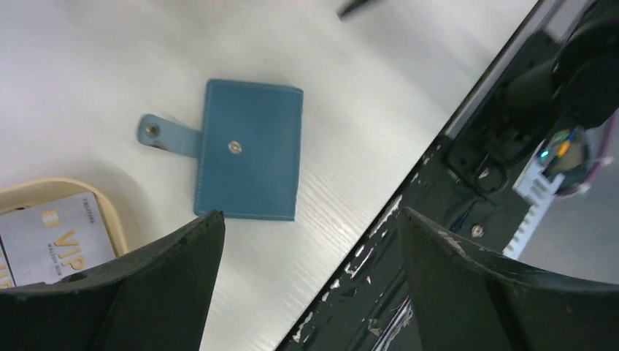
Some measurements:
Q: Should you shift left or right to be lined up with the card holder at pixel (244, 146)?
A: Left.
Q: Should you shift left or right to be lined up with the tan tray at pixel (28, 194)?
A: Left.
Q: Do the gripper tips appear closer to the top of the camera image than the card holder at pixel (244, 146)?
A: No.
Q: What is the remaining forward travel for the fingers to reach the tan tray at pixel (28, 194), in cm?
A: 4.6 centimeters.
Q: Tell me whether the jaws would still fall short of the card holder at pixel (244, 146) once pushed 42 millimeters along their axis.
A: Yes.
